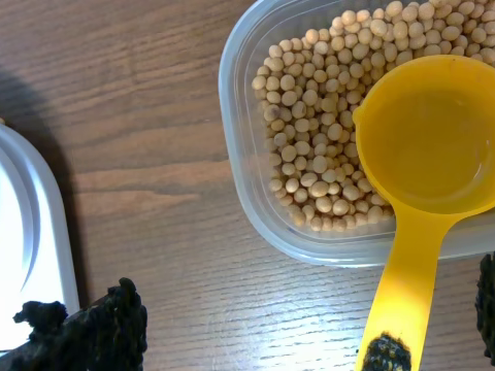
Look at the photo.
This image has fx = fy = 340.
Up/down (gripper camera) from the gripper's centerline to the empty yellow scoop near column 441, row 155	up
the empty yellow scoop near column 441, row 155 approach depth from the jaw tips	67 millimeters
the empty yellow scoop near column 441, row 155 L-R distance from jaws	62 millimeters right
